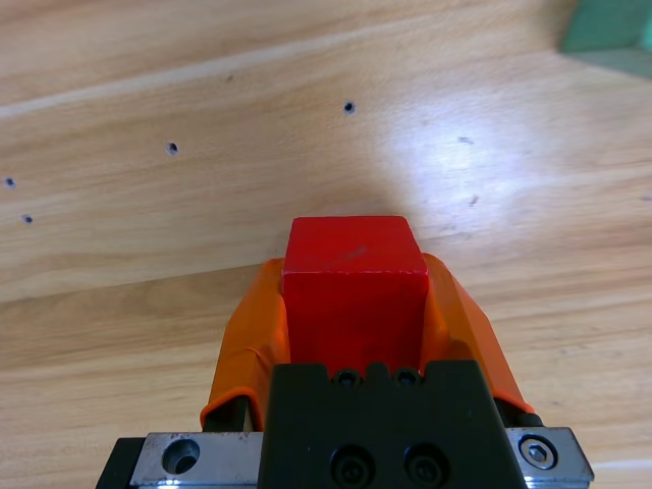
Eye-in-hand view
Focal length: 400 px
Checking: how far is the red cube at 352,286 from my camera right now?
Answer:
110 millimeters
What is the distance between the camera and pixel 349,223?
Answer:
136 millimeters
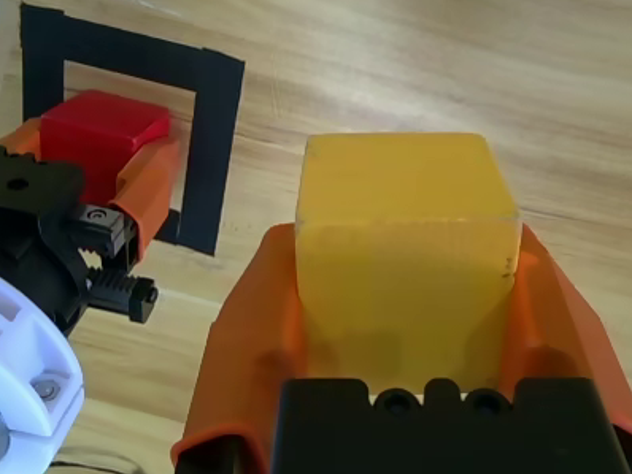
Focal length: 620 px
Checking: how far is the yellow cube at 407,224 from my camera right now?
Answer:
109 millimeters
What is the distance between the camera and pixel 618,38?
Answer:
238 millimeters
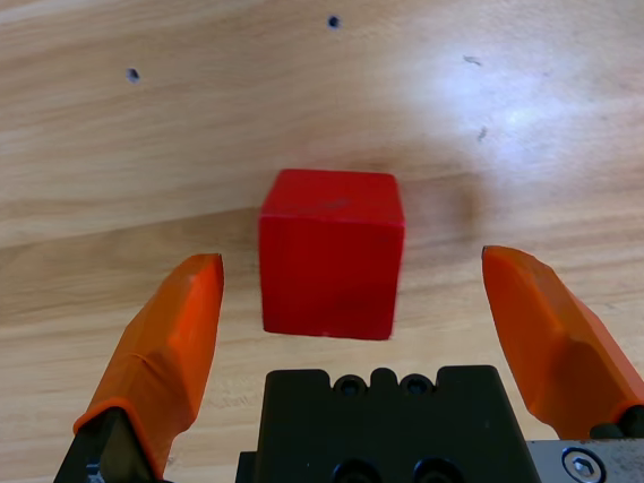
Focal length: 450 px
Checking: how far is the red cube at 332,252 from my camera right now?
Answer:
120 millimeters
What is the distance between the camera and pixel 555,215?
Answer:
155 millimeters
